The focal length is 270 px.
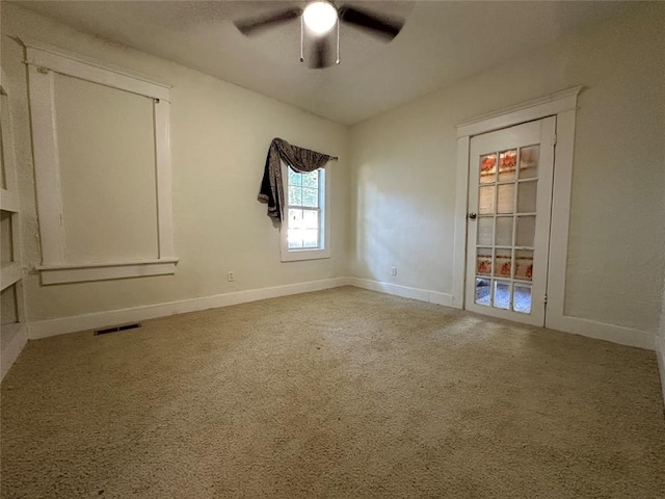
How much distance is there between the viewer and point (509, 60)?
8.48 feet

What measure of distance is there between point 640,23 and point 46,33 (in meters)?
4.44

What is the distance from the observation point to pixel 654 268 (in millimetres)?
1962

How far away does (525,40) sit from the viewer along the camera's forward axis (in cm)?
230

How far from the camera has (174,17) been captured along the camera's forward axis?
210 cm

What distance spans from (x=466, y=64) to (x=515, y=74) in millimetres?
459

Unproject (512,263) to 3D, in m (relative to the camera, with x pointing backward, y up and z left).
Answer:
(-2.64, -0.14, -1.74)

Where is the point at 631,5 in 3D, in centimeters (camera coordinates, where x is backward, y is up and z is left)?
(-195, 175, -214)

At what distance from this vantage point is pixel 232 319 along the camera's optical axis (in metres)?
2.62

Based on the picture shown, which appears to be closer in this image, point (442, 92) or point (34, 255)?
point (34, 255)

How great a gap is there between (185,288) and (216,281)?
12.6 inches

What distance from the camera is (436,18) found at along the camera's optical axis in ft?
6.77

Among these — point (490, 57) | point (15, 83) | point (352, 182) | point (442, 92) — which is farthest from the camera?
point (352, 182)

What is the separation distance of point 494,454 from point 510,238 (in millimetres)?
2151

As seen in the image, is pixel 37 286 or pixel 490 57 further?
pixel 490 57

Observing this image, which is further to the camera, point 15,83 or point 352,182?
point 352,182

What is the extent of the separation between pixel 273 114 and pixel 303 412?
10.9ft

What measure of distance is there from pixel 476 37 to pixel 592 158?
1.37 m

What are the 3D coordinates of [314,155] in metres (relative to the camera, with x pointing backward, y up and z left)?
(-3.78, 1.31, 0.25)

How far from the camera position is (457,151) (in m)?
3.00

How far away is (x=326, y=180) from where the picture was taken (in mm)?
4020

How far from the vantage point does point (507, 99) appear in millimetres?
2633

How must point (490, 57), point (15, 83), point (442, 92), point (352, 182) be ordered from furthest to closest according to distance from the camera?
point (352, 182)
point (442, 92)
point (490, 57)
point (15, 83)
